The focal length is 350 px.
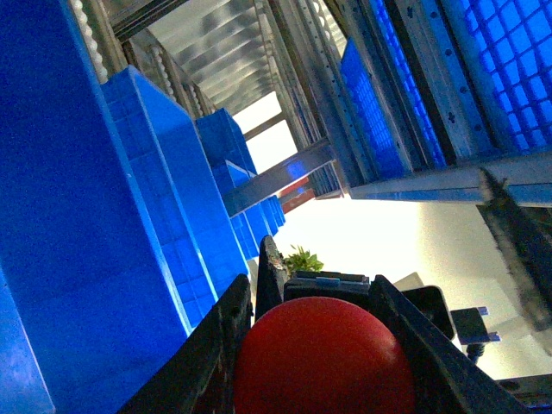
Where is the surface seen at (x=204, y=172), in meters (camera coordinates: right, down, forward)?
(-0.169, -0.094, 0.814)

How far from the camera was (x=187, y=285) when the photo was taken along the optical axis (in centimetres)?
53.6

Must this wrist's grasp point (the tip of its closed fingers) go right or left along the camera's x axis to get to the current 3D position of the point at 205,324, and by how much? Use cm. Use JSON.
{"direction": "left", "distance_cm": 2.5}

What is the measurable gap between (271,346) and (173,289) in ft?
1.137

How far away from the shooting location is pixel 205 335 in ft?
0.243

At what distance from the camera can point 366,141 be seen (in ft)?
2.597

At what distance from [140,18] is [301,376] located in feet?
3.899

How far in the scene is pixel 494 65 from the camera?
0.324 metres

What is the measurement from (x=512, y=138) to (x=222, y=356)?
36.4 cm

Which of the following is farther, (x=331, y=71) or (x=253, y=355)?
(x=331, y=71)

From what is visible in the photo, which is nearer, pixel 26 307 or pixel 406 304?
pixel 406 304

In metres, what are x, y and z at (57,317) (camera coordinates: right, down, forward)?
(-0.245, 0.119, 0.382)

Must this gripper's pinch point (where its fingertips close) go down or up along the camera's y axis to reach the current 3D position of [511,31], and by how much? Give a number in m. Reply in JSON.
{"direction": "up", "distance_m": 0.174}

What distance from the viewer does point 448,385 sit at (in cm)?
6.1

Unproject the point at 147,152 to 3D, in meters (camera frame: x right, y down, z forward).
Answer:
(-0.200, -0.093, 0.536)

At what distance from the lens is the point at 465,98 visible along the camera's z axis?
0.338m

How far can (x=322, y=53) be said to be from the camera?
859mm

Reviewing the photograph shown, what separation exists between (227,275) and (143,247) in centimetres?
42.2

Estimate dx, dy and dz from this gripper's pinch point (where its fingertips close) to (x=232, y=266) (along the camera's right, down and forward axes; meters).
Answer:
(-0.109, 0.103, 0.689)

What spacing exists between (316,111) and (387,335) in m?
0.908

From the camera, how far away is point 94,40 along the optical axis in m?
0.850

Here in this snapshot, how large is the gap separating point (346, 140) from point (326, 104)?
0.105m

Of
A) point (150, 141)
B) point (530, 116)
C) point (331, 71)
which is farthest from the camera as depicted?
point (331, 71)

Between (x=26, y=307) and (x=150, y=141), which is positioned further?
(x=150, y=141)

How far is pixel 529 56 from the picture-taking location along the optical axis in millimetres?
280

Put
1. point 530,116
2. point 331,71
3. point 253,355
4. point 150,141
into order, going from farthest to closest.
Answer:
point 331,71 > point 150,141 > point 530,116 > point 253,355

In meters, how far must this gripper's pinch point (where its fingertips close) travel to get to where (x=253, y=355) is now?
0.033
